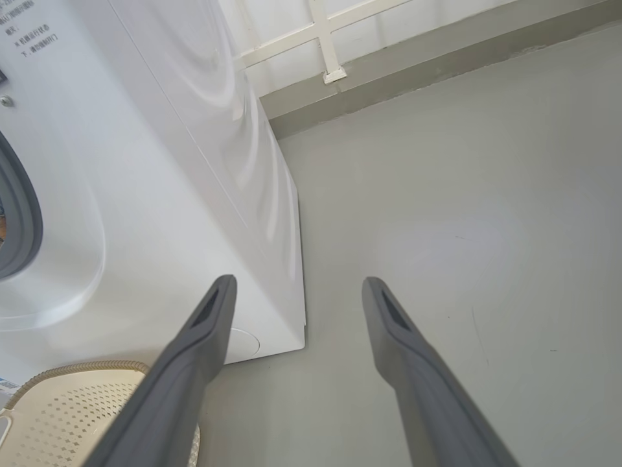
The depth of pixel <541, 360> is 363 mm.
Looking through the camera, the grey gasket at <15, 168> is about 241 mm away.
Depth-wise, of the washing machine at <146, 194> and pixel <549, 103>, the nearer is the washing machine at <146, 194>.
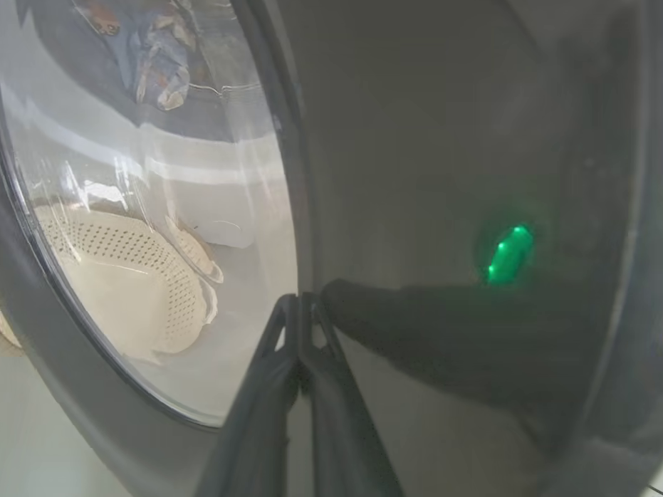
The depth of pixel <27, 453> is 433 mm.
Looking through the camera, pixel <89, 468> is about 471 mm away.
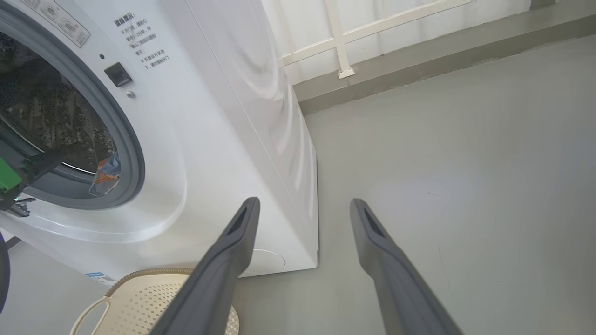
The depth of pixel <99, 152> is 499 mm.
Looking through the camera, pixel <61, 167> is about 400 mm away.
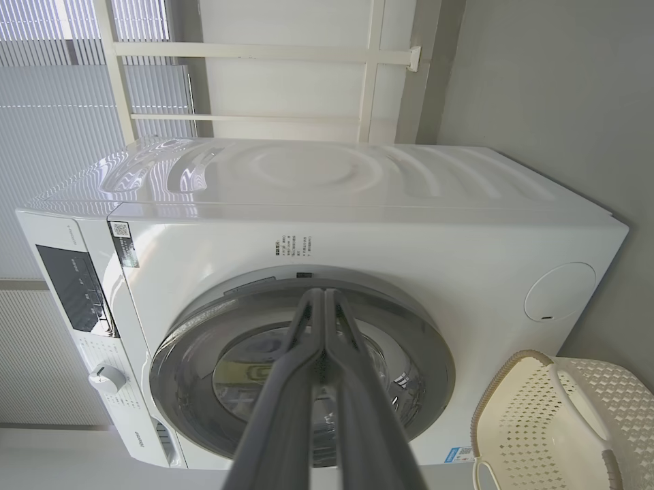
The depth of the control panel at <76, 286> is 416 mm.
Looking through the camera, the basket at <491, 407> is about 556 mm away.
